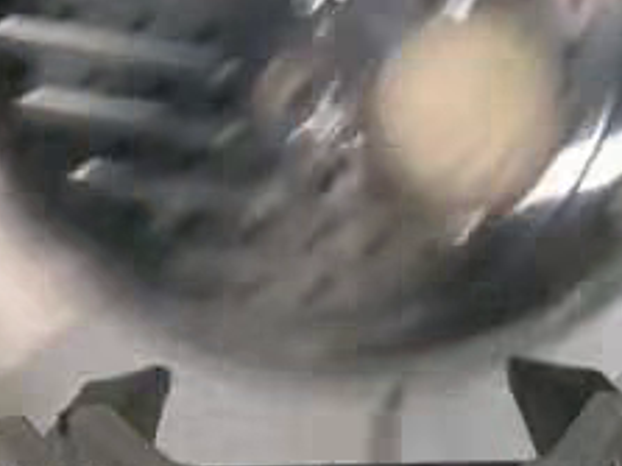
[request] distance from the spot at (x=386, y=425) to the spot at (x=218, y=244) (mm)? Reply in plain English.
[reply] The Euclidean distance from the spot at (x=386, y=425) to the spot at (x=218, y=244) measures 219 millimetres.
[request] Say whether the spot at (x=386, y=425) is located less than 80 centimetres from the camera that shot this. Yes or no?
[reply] Yes.
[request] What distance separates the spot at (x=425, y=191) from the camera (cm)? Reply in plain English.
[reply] The z-distance from the camera to the spot at (x=425, y=191) is 35.7 centimetres.
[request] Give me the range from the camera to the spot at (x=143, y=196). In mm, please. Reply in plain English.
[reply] The camera is separated from the spot at (x=143, y=196) by 335 millimetres.
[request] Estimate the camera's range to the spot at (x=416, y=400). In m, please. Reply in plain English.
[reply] The distance from the camera to the spot at (x=416, y=400) is 0.530 metres.
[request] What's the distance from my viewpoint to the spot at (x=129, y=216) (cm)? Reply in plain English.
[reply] From the lens, the spot at (x=129, y=216) is about 33.4 centimetres away.
